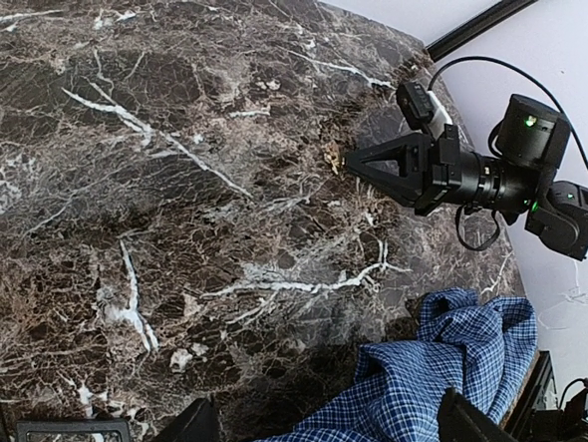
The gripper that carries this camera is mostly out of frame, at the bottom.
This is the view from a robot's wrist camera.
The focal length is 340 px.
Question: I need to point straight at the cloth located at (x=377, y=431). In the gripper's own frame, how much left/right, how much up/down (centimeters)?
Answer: right: 3.6 cm and down: 9.7 cm

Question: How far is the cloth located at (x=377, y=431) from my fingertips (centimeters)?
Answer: 11.9 cm

